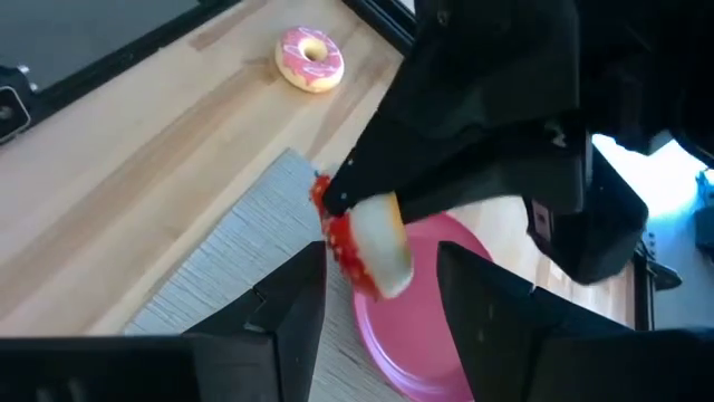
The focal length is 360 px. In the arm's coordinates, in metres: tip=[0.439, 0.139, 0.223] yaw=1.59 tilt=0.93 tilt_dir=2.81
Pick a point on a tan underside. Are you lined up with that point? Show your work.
Tan underside: pixel (370, 239)
Spot straight below the gripper: (390, 262)
Gap right in the picture ≈ -0.011 m
Gap up in the picture ≈ 0.002 m
Picture right, in the arm's axes = (cos(yaw), sin(yaw)) = (cos(1.59), sin(1.59)) = (-0.019, 1.000)
Picture up, in the arm's axes = (-sin(yaw), cos(yaw)) = (-1.000, -0.019)
Move = gap right × picture right + gap up × picture up = -0.011 × (-0.019, 1.000) + 0.002 × (-1.000, -0.019) = (-0.002, -0.011) m
Goal = tip + move = (0.439, 0.139) + (-0.002, -0.011) = (0.437, 0.128) m
Length of the move = √((-0.002)² + (-0.011)²) = 0.011 m
Lined up (within 0.02 m)? 0.011 < 0.02, so yes
